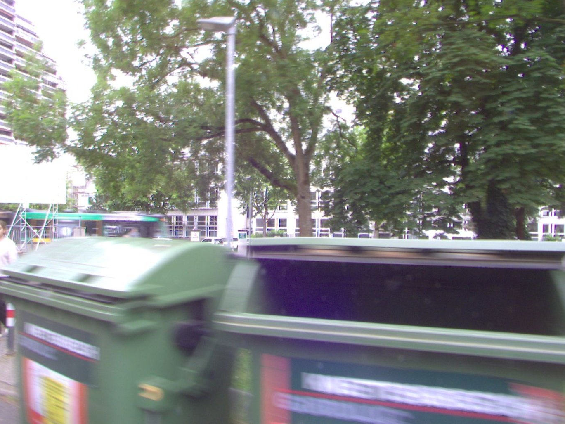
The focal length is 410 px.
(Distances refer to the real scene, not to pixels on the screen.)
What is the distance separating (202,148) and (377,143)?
7.20 metres

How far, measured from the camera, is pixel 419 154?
14.9 meters

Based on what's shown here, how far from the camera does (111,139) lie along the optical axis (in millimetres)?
8603

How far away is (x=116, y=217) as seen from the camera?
3366 cm

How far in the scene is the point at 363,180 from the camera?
15.9m

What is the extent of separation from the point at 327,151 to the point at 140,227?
67.0ft

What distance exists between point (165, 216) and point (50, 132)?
42.2 metres

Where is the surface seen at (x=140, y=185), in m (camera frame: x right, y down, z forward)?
(-5.16, -0.92, 14.47)

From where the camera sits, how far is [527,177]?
13.1 metres

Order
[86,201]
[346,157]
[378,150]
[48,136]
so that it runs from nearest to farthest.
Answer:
[48,136] < [378,150] < [346,157] < [86,201]

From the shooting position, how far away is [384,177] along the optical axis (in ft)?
64.0

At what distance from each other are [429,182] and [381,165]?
5.00 meters

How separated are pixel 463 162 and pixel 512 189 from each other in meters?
4.01

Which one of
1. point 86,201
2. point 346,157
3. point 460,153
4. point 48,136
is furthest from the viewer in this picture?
point 86,201

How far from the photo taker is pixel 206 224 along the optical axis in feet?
176

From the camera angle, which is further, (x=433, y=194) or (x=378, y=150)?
(x=378, y=150)

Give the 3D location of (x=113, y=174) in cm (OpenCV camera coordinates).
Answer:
(-571, -121, 1336)

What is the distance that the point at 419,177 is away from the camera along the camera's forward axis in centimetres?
1528

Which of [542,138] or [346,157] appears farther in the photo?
[346,157]

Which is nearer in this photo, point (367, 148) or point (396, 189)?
point (396, 189)

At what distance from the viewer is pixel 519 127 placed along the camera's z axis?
40.9 feet

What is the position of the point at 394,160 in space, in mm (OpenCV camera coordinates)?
(4490, -1965, 16899)

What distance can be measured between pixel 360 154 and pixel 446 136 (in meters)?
6.52
